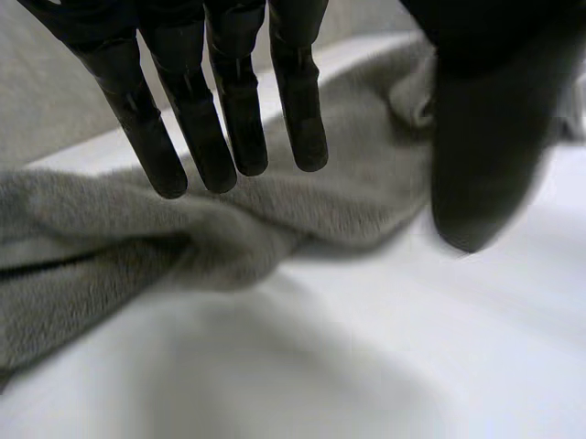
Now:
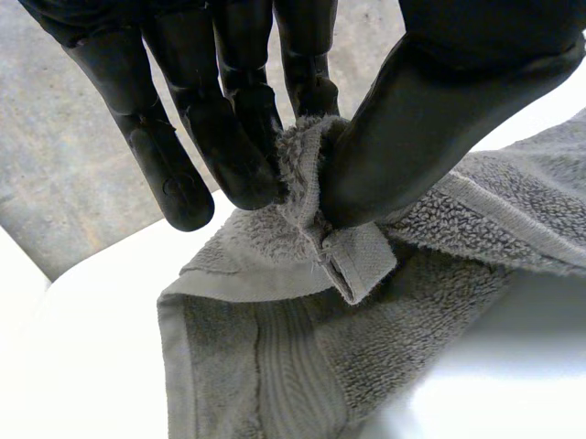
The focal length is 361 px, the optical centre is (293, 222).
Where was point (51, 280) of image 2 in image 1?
out of view
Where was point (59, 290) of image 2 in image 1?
out of view
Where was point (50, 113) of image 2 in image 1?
out of view
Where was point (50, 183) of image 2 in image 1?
out of view
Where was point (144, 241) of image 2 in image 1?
out of view
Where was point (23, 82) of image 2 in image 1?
out of view
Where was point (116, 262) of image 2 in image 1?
out of view
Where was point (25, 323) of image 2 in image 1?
out of view
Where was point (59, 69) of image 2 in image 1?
out of view
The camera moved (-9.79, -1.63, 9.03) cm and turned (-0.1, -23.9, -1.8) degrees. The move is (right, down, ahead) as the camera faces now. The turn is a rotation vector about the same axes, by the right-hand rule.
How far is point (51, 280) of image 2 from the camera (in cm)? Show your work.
Same point in image 1: out of view, so can't triangulate
Depth by eye ≈ 57.8 cm
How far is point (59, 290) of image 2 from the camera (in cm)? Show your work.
Same point in image 1: out of view, so can't triangulate
Depth by eye ≈ 52.0 cm
